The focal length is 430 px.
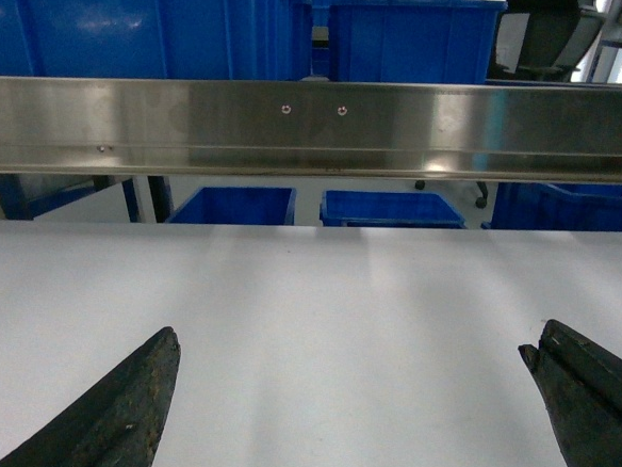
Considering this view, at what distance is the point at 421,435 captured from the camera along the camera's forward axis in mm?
296

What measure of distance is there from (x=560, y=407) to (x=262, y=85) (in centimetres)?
40.3

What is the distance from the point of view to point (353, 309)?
0.417 meters

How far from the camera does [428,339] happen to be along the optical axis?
382mm

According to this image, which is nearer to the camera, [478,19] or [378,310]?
[378,310]

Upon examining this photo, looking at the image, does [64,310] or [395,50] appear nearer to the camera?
[64,310]

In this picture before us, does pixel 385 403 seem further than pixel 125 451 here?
Yes

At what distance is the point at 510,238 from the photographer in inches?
21.53

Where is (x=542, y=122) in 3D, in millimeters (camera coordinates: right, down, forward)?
(248, -119, 456)

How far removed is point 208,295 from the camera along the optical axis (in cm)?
43.5

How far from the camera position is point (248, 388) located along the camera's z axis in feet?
1.093

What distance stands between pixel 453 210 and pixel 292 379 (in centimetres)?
112.0

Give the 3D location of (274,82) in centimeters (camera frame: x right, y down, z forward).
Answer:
(-3.6, -15.0, 43.3)

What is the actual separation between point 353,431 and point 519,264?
304 mm

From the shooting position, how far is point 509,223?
1.029 metres

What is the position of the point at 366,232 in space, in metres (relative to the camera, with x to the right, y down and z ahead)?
(0.072, -0.001, 0.551)

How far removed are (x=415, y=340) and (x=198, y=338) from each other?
0.193 m

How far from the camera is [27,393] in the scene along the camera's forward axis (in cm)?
33.1

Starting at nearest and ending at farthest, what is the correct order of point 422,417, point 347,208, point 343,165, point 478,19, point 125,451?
point 125,451 → point 422,417 → point 343,165 → point 478,19 → point 347,208

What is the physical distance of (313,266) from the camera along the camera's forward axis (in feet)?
1.583

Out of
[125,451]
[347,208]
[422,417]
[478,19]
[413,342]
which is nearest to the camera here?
[125,451]

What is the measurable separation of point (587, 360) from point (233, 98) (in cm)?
41.6

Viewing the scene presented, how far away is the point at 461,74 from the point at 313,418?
0.844 meters
